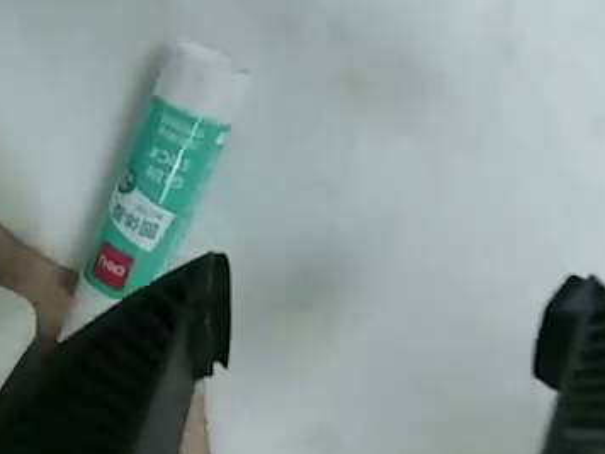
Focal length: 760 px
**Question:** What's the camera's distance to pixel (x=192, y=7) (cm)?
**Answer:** 19.6 cm

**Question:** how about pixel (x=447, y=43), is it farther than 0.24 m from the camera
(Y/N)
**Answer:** N

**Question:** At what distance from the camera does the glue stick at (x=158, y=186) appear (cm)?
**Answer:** 20.4 cm

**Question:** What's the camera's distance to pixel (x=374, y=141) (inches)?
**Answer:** 7.8 in

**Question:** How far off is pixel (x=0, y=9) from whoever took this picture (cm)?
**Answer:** 20.4 cm

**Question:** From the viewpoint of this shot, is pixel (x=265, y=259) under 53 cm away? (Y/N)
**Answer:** Y

